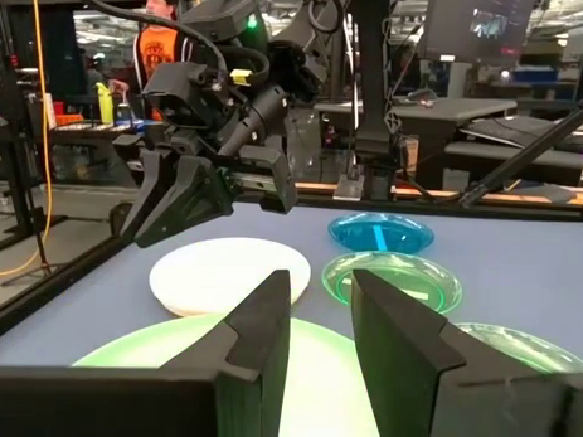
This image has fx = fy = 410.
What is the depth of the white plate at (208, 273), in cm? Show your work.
Physical span ~ 18.5 cm
Opposite edges: (150, 283), (309, 265)
Span in the image = sqrt((309 - 150)**2 + (283 - 265)**2) = 160 px
Distance = focal length * physical span / span in the image = 410 * 18.5 / 160 = 47.4 cm
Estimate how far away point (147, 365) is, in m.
0.309
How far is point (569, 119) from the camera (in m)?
0.646
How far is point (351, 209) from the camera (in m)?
0.734
